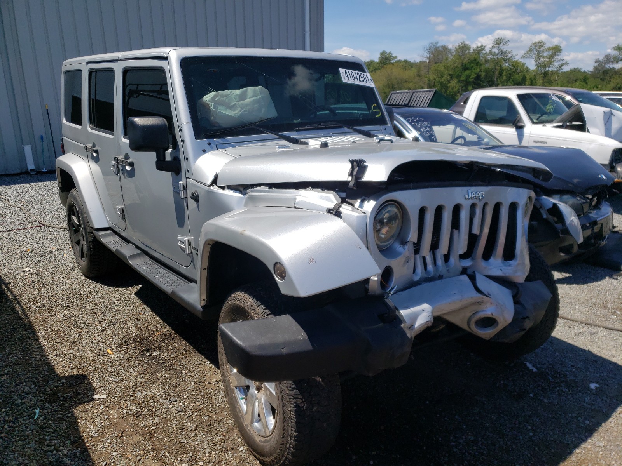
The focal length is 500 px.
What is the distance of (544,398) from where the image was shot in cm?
299

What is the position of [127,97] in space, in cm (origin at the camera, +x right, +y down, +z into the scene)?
(-134, -99, 365)

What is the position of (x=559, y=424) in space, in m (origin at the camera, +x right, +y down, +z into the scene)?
(1.37, 1.05, 2.74)

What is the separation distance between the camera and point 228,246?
2.61 m

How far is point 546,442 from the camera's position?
2.59 meters

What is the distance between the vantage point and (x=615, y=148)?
23.5 feet

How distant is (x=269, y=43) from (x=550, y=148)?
8764mm

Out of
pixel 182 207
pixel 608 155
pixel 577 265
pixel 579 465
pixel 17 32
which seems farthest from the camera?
pixel 17 32

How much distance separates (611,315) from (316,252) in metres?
3.38

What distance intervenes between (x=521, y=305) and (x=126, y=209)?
9.57ft

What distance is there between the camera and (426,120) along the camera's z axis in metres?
6.25

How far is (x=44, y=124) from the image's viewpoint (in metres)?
10.7

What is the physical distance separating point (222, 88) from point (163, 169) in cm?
63

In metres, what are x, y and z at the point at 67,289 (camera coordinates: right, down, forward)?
(-2.21, 0.51, 4.54)

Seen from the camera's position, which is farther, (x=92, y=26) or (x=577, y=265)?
(x=92, y=26)

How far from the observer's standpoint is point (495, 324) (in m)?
2.32

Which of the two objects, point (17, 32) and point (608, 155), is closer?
point (608, 155)

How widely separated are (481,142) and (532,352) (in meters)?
3.32

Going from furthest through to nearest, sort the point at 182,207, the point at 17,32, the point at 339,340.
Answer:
1. the point at 17,32
2. the point at 182,207
3. the point at 339,340

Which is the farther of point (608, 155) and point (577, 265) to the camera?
point (608, 155)

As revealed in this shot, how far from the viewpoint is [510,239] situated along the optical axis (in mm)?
2633

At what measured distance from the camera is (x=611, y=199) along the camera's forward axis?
27.9 feet

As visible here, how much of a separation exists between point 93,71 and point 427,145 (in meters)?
3.05
